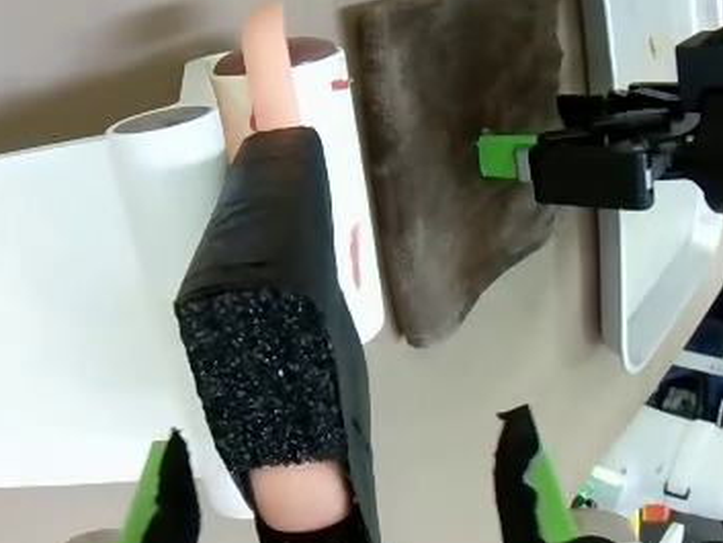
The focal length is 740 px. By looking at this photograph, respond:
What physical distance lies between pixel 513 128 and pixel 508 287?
100mm

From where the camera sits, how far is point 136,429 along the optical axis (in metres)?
0.20

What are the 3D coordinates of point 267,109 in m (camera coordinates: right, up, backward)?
(-0.025, 0.043, -0.192)

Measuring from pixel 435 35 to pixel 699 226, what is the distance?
50.9 centimetres

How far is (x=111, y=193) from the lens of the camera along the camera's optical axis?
17.0 cm

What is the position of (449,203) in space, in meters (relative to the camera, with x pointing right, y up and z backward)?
(0.044, 0.033, -0.369)

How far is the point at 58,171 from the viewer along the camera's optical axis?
6.64 inches

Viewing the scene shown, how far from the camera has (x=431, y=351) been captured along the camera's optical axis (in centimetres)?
39.7

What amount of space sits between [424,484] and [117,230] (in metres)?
0.29

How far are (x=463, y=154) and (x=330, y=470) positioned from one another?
0.28 m

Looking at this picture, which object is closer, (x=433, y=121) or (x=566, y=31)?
(x=433, y=121)

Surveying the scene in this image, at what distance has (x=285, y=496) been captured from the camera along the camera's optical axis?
116mm

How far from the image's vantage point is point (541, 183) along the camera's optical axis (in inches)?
13.62

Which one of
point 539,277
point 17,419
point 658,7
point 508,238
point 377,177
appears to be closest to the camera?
point 17,419

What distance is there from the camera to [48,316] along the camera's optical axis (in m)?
0.18

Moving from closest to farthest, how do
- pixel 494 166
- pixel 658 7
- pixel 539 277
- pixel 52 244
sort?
pixel 52 244 → pixel 494 166 → pixel 539 277 → pixel 658 7

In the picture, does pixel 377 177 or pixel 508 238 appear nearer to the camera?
pixel 377 177

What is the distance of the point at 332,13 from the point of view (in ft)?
0.98

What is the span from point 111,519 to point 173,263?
14.8 cm

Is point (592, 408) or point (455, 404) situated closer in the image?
point (455, 404)

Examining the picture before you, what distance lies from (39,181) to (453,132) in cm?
23.4

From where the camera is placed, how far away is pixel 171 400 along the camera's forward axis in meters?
0.19

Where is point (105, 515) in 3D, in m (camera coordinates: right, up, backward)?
(-0.094, -0.093, -0.259)
